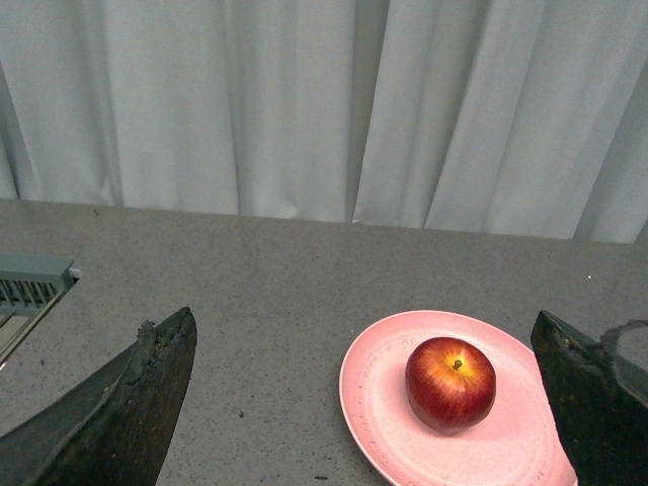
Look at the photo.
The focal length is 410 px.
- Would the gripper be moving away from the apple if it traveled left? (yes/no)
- yes
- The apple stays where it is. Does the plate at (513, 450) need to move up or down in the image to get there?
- up
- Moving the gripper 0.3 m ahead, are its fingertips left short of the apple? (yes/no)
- no
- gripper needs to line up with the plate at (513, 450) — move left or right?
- right
